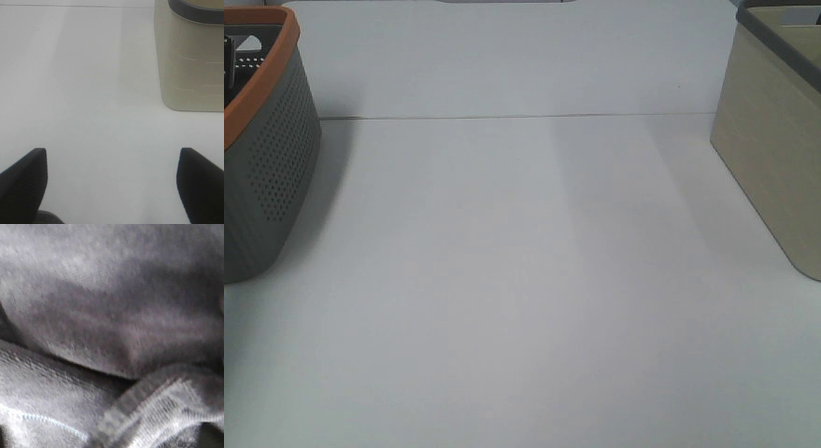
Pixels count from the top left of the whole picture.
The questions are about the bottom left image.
1. Relative to the hand, does the stitched hem at pixel column 133, row 422 fall on the left or right? Reply in plain English.
Right, I think.
2. Give the straight-line distance between the dark navy-grey towel at pixel column 107, row 319 and the tool tip. Reply in plain English.
The gap is 0.058 m.
3. From the camera, how far is the stitched hem at pixel column 133, row 422? Reply in plain English.
I'd say 0.109 m.
